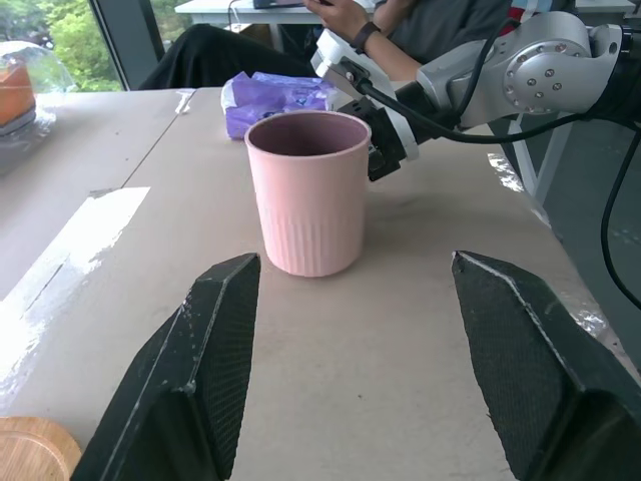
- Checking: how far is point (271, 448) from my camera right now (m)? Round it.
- 0.20 m
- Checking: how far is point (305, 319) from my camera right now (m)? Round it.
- 0.26 m
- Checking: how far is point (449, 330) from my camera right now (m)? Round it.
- 0.25 m
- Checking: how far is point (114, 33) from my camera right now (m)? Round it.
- 1.18 m
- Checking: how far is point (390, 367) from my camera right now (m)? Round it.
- 0.23 m
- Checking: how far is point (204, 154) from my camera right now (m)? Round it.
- 0.45 m
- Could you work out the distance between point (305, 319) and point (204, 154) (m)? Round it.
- 0.27 m
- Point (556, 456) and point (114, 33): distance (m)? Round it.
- 1.45 m
